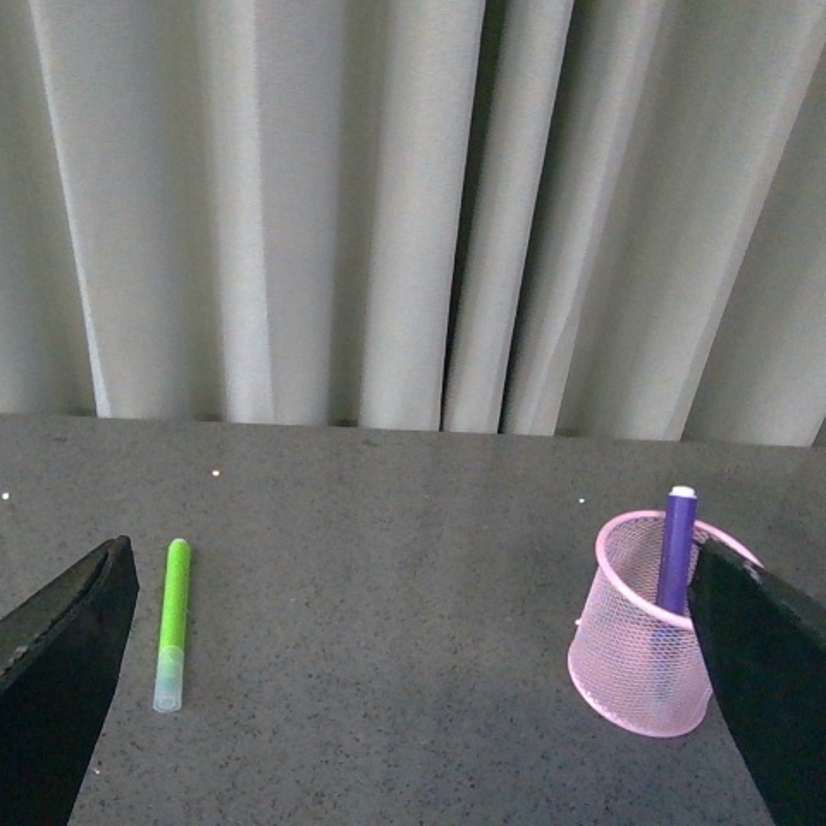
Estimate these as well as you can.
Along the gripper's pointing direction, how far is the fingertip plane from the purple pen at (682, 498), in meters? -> 0.234 meters
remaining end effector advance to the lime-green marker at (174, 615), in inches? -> 9.4 inches
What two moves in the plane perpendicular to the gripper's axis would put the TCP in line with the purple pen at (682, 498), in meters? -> right by 0.182 meters; down by 0.160 meters
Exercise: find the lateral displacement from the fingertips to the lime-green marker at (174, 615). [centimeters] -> left by 11.6 centimeters
